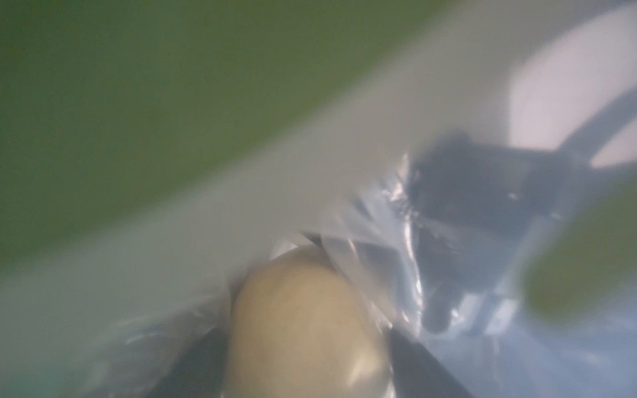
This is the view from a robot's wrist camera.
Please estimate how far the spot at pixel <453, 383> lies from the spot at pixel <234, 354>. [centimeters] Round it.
Roughly 7 cm.
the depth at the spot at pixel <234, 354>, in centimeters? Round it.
Depth: 8 cm.
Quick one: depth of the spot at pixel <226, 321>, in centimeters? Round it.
It's 8 cm away.
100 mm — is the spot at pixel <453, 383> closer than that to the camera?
yes
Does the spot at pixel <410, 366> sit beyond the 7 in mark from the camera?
no
